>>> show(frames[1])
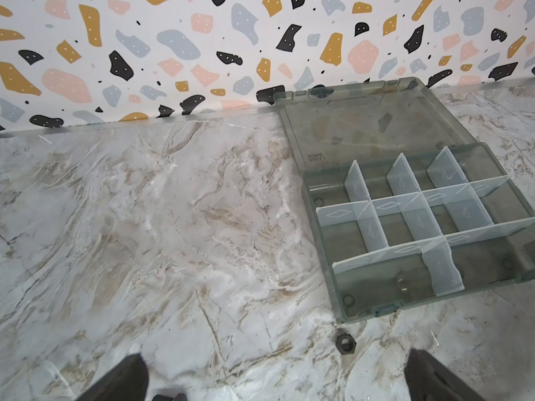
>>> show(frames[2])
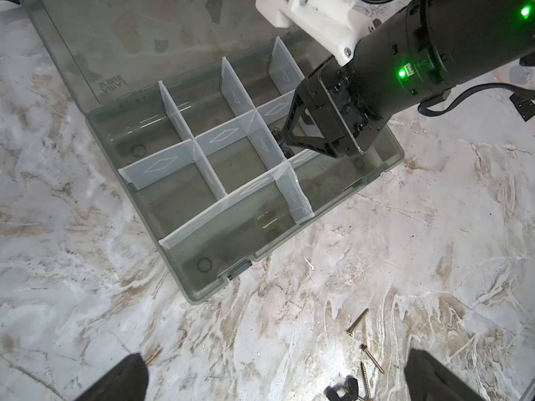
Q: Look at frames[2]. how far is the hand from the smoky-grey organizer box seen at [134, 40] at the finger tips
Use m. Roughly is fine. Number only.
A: 0.38
